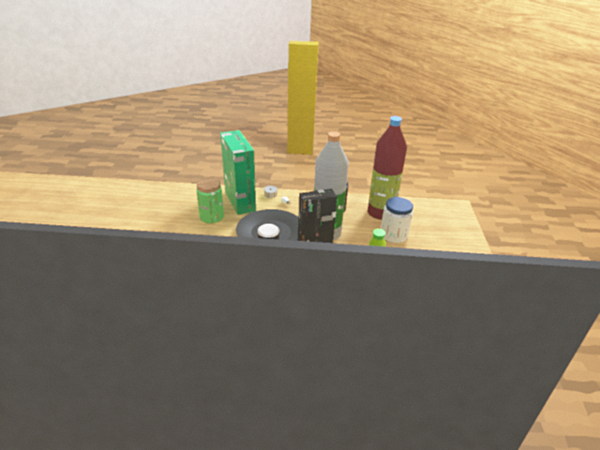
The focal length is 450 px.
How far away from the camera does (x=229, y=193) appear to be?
4.696ft

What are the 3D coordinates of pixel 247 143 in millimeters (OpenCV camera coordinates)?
(-154, -237, 1311)

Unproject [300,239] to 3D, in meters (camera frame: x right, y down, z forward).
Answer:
(0.001, 0.039, 1.212)

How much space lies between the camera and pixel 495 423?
1.001 meters

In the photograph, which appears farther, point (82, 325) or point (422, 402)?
point (422, 402)

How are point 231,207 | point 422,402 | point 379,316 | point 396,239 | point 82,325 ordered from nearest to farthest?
point 379,316 < point 82,325 < point 422,402 < point 396,239 < point 231,207

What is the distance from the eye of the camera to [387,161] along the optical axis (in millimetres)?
1270

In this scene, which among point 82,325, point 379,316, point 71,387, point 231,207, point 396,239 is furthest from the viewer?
point 231,207

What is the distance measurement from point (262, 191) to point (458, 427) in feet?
2.915

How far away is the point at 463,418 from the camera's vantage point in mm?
999

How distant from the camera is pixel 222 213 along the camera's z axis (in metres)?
1.346

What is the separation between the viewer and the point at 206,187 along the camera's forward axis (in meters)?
1.277

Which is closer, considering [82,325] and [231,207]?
[82,325]

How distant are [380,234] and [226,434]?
2.054 ft

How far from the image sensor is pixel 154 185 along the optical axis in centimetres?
151.6

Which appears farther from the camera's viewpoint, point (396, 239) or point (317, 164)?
point (396, 239)

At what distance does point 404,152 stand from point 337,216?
261 millimetres

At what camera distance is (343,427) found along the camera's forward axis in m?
1.054

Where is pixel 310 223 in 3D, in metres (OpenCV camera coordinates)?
(0.028, -0.004, 1.172)

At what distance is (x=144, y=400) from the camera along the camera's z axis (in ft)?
3.452

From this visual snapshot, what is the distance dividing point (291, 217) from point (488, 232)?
1.771 metres

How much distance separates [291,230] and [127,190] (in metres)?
0.579

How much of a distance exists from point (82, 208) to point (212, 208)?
0.425 meters
